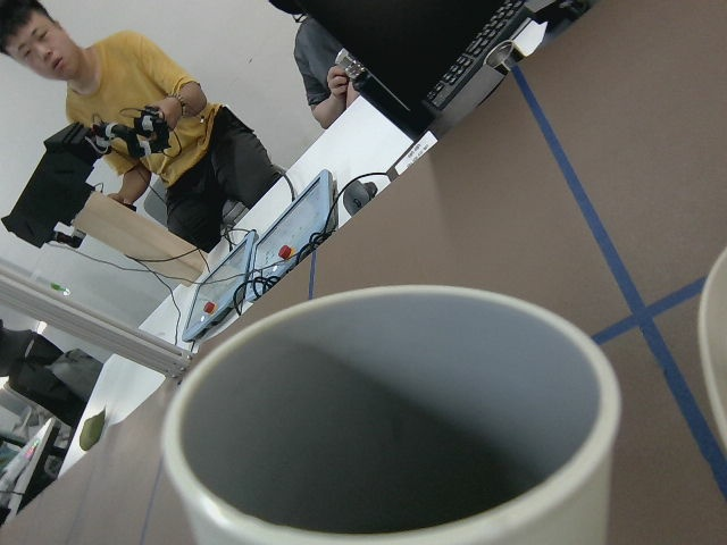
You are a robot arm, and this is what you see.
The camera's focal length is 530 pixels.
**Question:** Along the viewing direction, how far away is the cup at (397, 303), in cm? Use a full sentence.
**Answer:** The estimated depth of the cup at (397, 303) from the camera is 14.1 centimetres.

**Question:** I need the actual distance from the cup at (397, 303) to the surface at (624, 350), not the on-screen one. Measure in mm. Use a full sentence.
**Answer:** From the cup at (397, 303) to the surface at (624, 350) it is 285 millimetres.

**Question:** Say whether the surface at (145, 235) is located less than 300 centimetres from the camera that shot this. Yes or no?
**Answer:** Yes.

